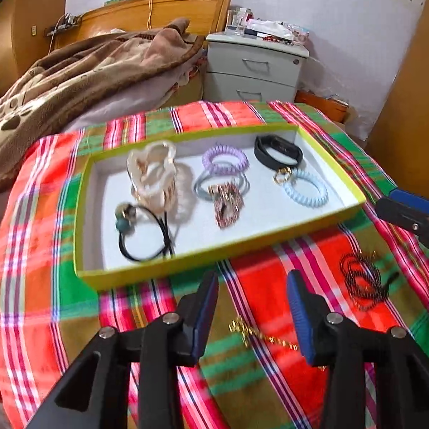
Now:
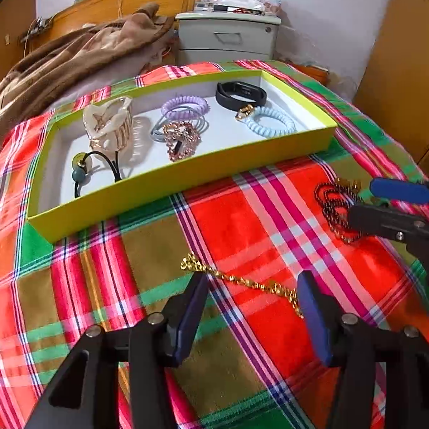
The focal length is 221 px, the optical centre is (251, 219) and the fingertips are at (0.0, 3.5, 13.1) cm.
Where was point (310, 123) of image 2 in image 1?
[341, 191]
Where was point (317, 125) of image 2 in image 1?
[348, 197]
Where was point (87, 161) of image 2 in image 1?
[132, 212]
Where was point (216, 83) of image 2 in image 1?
[255, 136]
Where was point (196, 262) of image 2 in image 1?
[243, 325]
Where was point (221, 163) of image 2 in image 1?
[265, 236]
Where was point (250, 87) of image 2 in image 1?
[287, 145]
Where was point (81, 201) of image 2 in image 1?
[137, 268]
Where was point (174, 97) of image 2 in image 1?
[214, 146]
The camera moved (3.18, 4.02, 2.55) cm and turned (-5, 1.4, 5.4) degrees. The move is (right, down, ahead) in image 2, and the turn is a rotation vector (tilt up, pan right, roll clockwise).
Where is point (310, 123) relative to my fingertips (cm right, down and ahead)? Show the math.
In image 1: (341, 191)
Lens distortion: too large to triangulate
Depth by eye ≈ 21.9 cm
Right of the camera ≈ 6.4 cm
Down from the camera ≈ -10.4 cm
Offset = (right, down, depth) - fingertips = (6.4, -10.4, 21.9) - (0.0, 3.5, 13.1) = (6.4, -13.9, 8.8) cm
Between the fingers? no
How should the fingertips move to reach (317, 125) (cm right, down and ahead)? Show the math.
In image 1: (348, 197)
Lens distortion: too large to triangulate
Depth by eye ≈ 21.1 cm
Right of the camera ≈ 7.0 cm
Down from the camera ≈ -9.9 cm
Offset = (right, down, depth) - fingertips = (7.0, -9.9, 21.1) - (0.0, 3.5, 13.1) = (7.0, -13.4, 8.0) cm
Between the fingers? no
